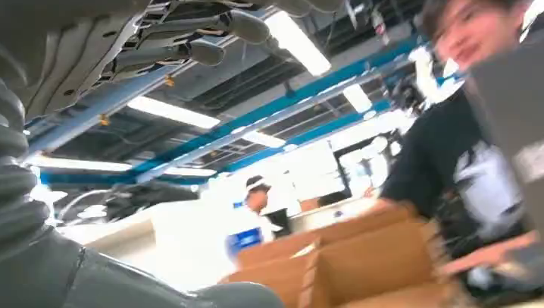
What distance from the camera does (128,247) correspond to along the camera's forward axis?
77.4 cm

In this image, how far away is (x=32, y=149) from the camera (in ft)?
12.56

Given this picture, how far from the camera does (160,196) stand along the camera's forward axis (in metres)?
0.63

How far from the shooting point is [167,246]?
0.55 m

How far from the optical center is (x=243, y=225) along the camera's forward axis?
2.132 ft

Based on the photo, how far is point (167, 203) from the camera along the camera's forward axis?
57.4cm

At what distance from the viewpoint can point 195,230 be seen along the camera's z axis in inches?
23.68
